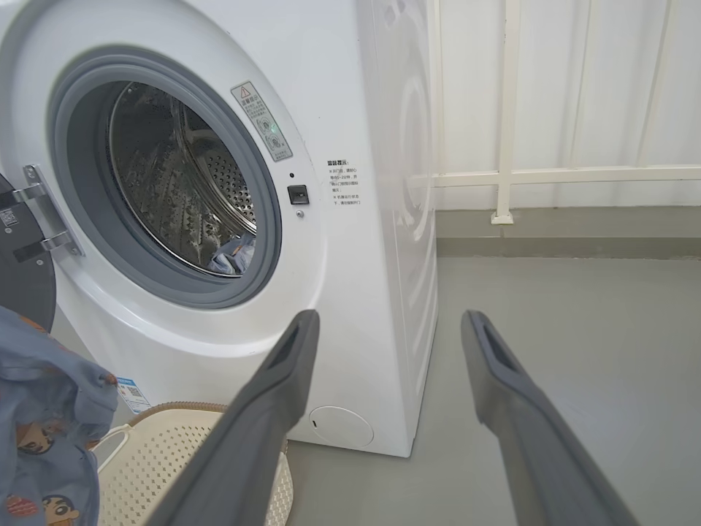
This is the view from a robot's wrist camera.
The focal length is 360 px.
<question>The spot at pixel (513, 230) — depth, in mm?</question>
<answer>About 1075mm.</answer>
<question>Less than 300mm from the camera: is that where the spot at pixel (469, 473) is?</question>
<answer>nope</answer>
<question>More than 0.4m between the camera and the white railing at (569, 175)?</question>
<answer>yep</answer>
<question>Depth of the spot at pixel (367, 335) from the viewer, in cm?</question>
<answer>Roughly 44.5cm.</answer>
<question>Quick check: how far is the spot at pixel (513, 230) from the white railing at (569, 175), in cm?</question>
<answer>22.0cm or so.</answer>
